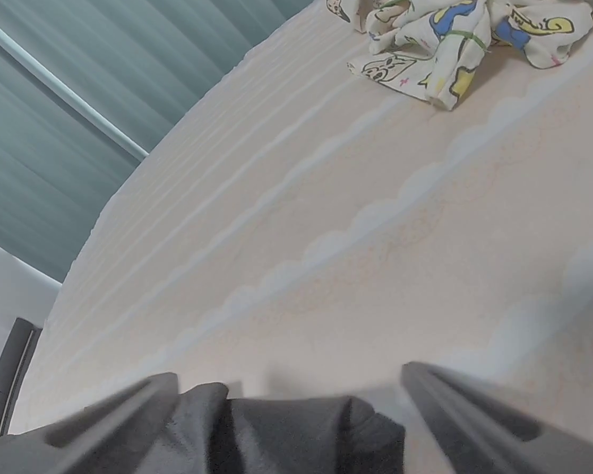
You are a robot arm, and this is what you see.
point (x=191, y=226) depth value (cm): 27.4
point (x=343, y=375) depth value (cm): 9.8
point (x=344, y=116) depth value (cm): 20.2
